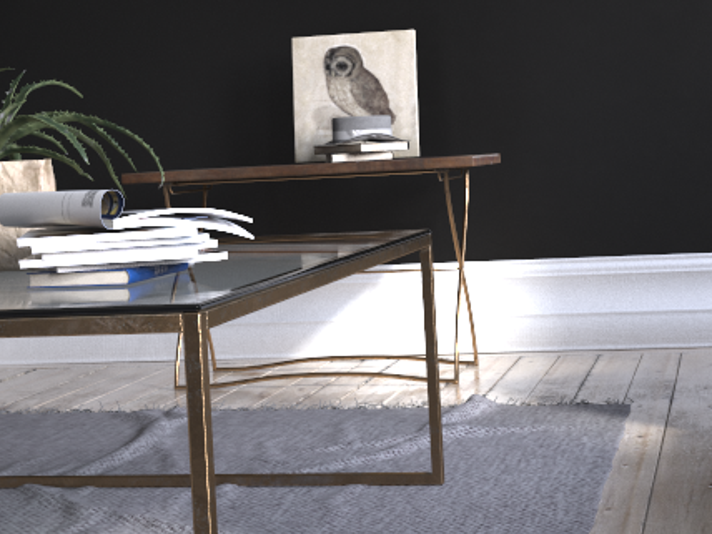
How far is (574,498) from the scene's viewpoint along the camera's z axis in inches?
121

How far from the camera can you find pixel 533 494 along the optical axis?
3.12 meters

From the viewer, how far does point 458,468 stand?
3.42 metres

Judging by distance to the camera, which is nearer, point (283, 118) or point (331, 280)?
point (331, 280)

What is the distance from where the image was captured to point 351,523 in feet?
9.80

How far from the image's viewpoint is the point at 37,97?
224 inches

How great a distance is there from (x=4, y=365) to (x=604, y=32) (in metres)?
2.61

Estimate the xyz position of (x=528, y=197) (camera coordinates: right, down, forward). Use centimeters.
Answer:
(62, -25, 527)

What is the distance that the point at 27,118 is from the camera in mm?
2506

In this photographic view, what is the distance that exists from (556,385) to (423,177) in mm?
1141

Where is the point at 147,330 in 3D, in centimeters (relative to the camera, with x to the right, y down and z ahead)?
(-26, 8, 186)

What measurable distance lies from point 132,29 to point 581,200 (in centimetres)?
182

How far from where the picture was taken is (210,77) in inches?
217

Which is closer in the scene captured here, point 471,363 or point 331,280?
point 331,280

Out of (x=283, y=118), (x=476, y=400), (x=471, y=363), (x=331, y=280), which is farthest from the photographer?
(x=283, y=118)

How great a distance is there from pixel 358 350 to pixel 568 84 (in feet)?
4.04

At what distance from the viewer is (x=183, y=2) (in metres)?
5.52

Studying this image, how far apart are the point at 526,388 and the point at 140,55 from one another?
2079mm

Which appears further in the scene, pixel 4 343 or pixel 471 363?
pixel 4 343

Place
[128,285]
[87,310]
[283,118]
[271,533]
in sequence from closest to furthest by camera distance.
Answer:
[87,310] → [128,285] → [271,533] → [283,118]

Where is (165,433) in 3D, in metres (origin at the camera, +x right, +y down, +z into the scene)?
(-0.51, 0.44, 4.04)

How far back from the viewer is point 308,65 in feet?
16.8

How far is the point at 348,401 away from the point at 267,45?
5.27ft
